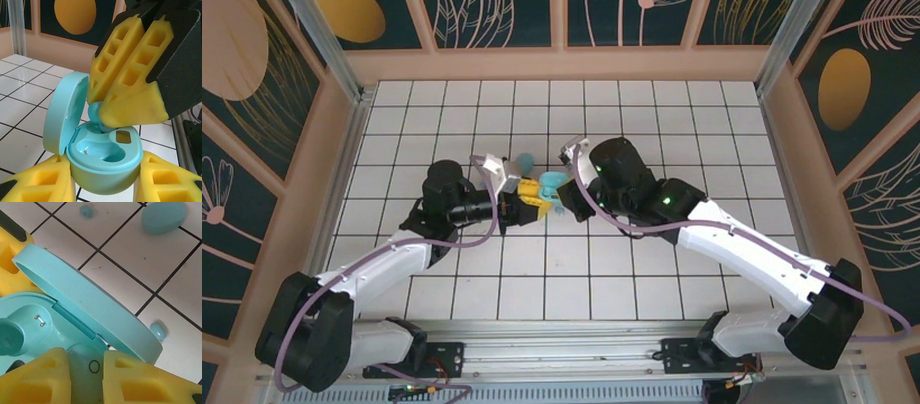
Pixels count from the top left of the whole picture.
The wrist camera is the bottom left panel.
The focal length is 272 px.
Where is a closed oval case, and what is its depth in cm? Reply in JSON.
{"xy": [164, 215], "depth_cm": 36.6}
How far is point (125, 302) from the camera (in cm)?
34.5
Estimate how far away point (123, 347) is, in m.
0.089
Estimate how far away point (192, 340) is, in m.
0.313
